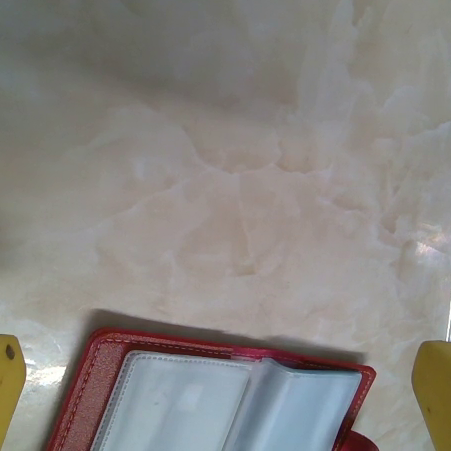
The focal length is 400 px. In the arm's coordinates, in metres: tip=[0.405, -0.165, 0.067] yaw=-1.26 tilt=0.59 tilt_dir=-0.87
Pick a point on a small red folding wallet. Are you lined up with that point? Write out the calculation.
Small red folding wallet: at (109, 345)
Spot straight below the gripper: (140, 282)
Offset right in the image ≈ -0.012 m
Offset up in the image ≈ -0.018 m
Image right, in the arm's axes = (cos(yaw), sin(yaw)) = (cos(-1.26), sin(-1.26)) = (0.306, -0.952)
Image up, in the arm's axes = (-sin(yaw), cos(yaw)) = (0.952, 0.306)
Move = offset right × image right + offset up × image up = -0.012 × (0.306, -0.952) + (-0.018) × (0.952, 0.306) = (-0.021, 0.006) m
New position = tip + move = (0.405, -0.165) + (-0.021, 0.006) = (0.384, -0.159) m
Length of the move = √((-0.021)² + 0.006²) = 0.022 m
Lined up (within 0.02 m)? 0.022 ≥ 0.02, so no
